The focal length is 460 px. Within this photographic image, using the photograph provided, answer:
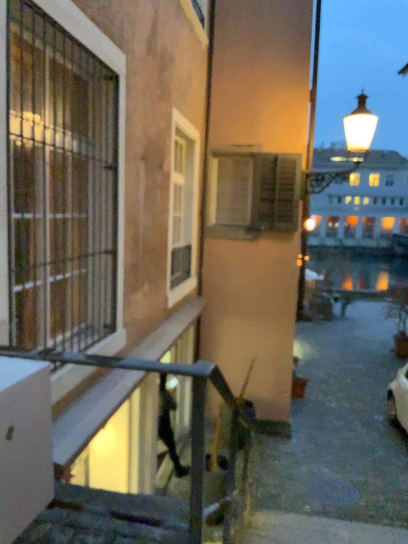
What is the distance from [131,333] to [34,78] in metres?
2.60

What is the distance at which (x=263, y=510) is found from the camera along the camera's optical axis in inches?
163

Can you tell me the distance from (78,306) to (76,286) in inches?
5.7

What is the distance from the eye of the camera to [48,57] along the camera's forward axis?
104 inches

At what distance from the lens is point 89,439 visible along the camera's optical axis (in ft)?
9.23

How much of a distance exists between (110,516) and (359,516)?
292 cm

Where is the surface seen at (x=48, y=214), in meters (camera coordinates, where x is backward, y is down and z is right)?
(-2.87, -0.32, -0.96)

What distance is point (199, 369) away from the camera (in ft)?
3.86

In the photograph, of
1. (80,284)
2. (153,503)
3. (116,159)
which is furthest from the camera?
(116,159)

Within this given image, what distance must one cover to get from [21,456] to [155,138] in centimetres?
412

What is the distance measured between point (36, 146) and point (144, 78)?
2162 millimetres

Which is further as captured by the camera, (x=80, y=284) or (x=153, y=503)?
(x=80, y=284)

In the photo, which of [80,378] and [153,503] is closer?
[153,503]

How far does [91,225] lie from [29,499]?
7.99 ft

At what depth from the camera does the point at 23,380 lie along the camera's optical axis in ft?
3.70

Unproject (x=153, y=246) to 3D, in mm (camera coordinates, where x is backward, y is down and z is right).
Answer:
(-4957, -211, -541)

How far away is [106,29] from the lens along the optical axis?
133 inches

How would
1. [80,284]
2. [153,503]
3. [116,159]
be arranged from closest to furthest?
1. [153,503]
2. [80,284]
3. [116,159]

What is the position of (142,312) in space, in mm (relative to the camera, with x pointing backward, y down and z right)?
(-4734, 478, -627)

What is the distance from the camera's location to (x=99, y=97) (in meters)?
3.45

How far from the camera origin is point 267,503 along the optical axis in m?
4.23

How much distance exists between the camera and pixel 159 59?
15.4 ft
